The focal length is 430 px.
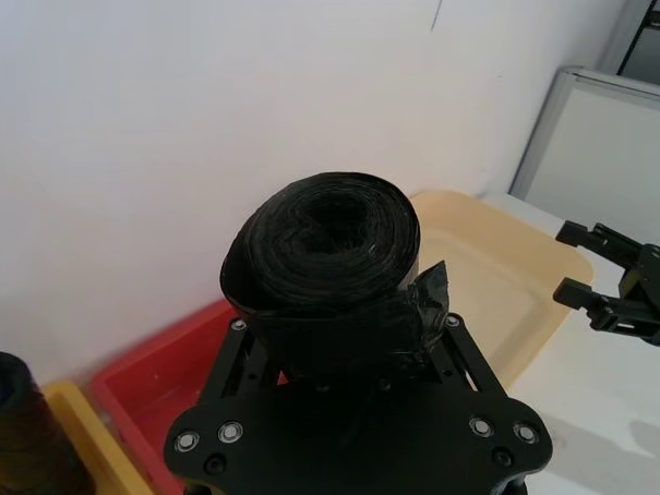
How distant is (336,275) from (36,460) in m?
0.27

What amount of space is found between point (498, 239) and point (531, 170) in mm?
257

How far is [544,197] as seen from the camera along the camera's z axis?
2.831ft

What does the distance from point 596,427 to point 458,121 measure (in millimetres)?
429

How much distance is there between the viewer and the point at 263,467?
3.90 inches

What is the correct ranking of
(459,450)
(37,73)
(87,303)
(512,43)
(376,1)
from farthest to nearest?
(512,43) > (376,1) > (87,303) > (37,73) > (459,450)

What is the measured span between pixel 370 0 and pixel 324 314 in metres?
0.38

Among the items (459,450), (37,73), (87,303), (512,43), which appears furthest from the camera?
(512,43)

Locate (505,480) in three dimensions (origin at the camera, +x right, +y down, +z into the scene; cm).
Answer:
(3.9, 5.1, 9.4)

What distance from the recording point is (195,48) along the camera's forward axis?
0.30 m

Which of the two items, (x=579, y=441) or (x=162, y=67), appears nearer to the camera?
(x=162, y=67)

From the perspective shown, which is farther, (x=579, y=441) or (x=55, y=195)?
(x=579, y=441)

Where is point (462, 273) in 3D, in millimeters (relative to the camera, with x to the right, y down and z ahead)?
(210, 41, 684)

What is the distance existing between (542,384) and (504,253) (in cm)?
23.4

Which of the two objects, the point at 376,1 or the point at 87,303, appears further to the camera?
the point at 376,1

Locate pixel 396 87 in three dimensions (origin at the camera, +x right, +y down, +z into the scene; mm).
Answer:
(76, -182, 487)

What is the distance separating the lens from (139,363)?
375 mm

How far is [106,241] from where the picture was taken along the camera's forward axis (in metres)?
0.32

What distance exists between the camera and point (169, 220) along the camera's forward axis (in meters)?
0.35

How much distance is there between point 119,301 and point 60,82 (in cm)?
18.0

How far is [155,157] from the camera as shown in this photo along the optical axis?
314 millimetres

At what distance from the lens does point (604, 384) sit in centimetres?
53.1

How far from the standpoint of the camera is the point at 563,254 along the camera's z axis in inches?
24.19
